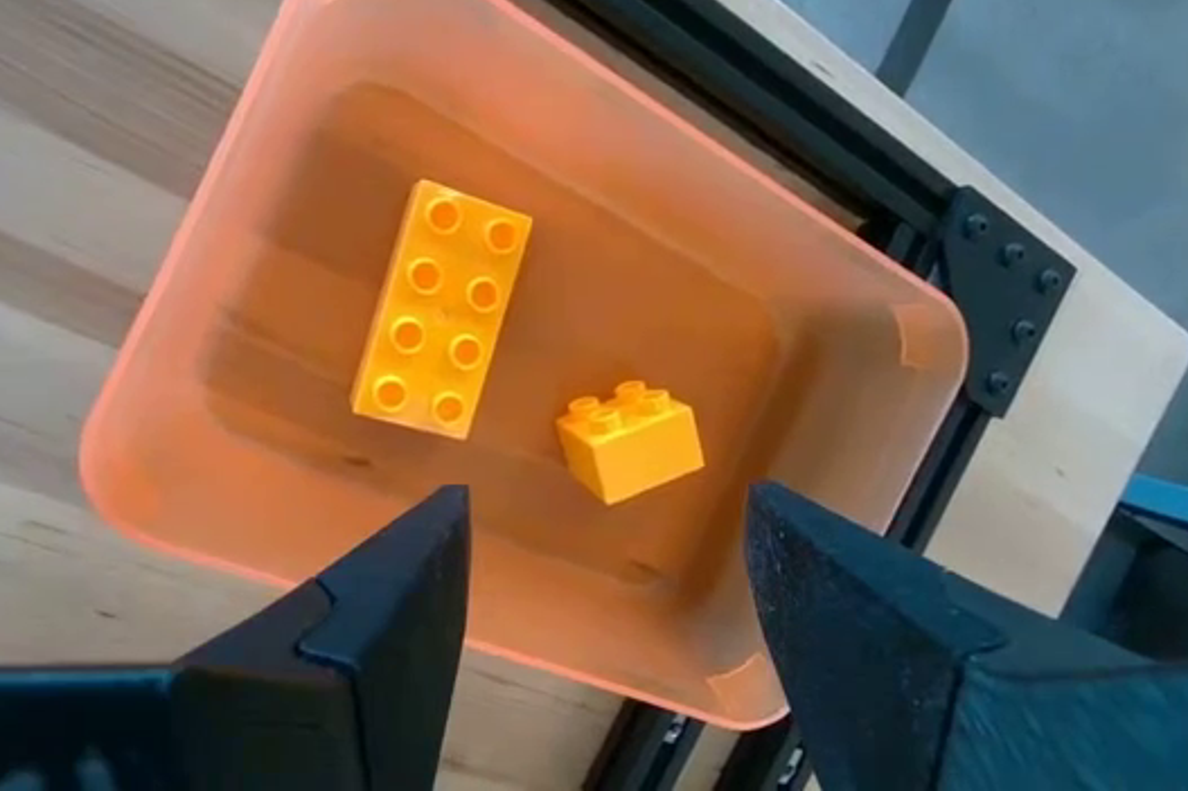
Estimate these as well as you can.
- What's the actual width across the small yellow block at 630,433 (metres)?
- 0.040 metres
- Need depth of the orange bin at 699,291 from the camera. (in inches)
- 9.5 inches
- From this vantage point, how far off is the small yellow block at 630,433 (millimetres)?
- 205 millimetres
